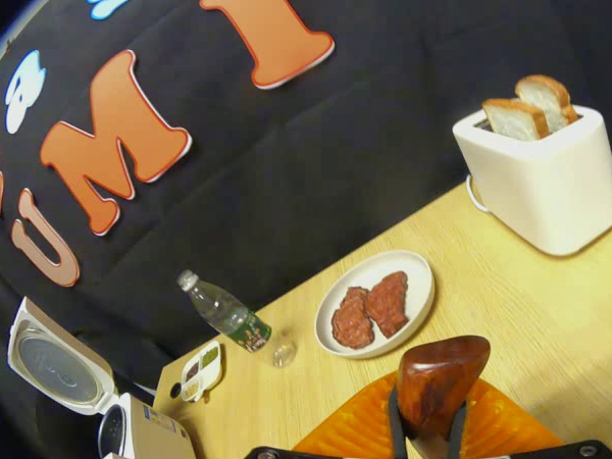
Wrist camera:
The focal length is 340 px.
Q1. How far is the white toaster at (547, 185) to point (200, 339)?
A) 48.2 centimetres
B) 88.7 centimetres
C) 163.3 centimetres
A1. B)

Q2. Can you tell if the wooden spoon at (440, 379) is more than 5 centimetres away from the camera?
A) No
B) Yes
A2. B)

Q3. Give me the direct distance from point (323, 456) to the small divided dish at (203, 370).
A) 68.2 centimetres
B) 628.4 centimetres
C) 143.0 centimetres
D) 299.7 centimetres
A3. A)

